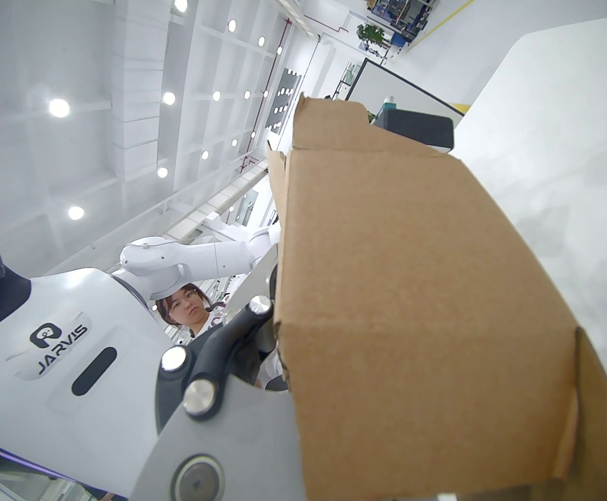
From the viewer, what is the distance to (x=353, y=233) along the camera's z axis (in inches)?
2.69

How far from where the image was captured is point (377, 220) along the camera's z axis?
0.242 feet

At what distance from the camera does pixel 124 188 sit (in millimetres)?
3972

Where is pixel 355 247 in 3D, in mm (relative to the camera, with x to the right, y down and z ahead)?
(16, 4, 63)

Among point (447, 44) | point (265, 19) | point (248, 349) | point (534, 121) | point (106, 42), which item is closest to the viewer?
point (248, 349)

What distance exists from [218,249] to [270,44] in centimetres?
639.7

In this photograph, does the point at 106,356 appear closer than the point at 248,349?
No

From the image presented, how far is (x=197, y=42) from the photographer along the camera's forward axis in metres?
3.830

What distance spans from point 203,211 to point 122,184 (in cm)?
173.4

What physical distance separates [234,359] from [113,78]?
4839 millimetres

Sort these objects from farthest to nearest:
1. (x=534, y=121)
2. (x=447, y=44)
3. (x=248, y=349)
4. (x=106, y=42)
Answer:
(x=106, y=42), (x=447, y=44), (x=534, y=121), (x=248, y=349)

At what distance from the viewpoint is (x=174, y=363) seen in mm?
66

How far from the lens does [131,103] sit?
3.497 m

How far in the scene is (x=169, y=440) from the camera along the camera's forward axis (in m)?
0.048

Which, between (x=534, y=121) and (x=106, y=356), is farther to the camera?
(x=106, y=356)

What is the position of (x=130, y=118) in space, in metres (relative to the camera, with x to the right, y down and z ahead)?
(-2.814, -1.921, 3.616)

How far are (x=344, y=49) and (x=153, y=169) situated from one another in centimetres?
449.2

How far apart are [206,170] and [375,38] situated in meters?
4.390

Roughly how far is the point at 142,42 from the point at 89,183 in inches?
91.70

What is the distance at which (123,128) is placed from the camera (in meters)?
3.560

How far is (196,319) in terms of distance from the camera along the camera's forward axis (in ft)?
2.985

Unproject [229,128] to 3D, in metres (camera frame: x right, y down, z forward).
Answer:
(-1.737, -2.602, 5.545)

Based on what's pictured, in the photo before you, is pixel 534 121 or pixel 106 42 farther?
pixel 106 42
